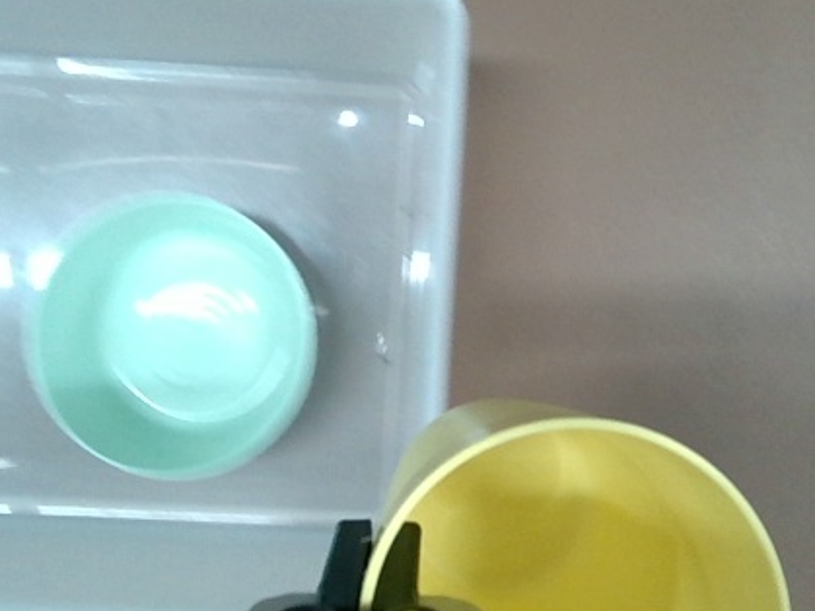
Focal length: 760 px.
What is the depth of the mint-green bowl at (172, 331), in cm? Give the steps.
Real size ~ 12.4 cm
Opposite edges: (49, 279), (304, 398)
Apparent size = sqrt((304 - 49)**2 + (398 - 279)**2) = 281 px
Depth = focal length * real size / apparent size = 760 * 12.4 / 281 = 33.5 cm
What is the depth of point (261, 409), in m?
0.36
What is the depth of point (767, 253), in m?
0.37
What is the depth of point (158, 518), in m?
0.37
